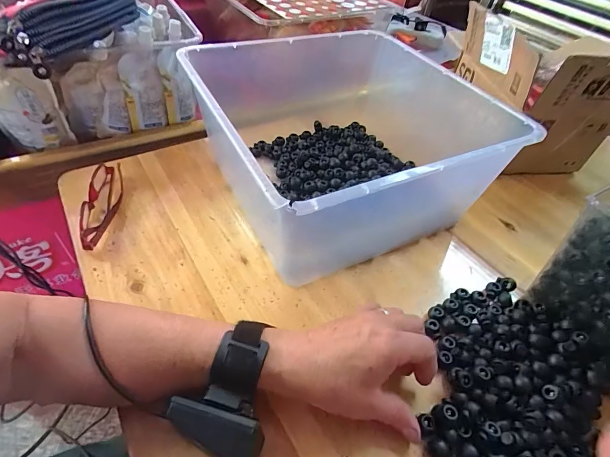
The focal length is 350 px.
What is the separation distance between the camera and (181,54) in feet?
1.313

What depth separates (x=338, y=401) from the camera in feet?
0.818

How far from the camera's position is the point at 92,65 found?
0.457 m

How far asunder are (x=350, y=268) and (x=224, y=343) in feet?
0.596

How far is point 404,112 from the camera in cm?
59.3

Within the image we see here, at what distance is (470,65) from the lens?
1.831 feet

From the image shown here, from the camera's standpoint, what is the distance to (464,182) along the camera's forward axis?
34.8 centimetres

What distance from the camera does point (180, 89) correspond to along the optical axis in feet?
1.712

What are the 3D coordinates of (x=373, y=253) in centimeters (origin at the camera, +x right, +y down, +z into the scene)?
(7.6, 2.8, 39.4)

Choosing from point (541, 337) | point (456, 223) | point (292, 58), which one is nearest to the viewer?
point (541, 337)

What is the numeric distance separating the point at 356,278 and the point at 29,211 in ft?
1.710

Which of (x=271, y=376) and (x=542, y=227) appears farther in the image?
(x=542, y=227)

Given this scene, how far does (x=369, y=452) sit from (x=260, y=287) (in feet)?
0.579

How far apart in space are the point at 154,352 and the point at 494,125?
1.381 ft

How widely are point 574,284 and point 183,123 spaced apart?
0.543m

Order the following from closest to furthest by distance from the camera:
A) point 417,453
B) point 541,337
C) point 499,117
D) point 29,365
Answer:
1. point 29,365
2. point 417,453
3. point 541,337
4. point 499,117

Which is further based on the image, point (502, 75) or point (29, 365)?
point (502, 75)

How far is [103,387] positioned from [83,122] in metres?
0.412

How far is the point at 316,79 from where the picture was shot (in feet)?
1.827

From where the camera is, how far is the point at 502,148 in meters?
0.324

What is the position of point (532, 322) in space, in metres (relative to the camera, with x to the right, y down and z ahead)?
(0.220, 0.091, 0.340)

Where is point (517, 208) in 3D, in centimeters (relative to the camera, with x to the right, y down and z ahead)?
(29.6, -2.7, 49.0)

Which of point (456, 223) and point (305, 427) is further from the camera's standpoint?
point (456, 223)
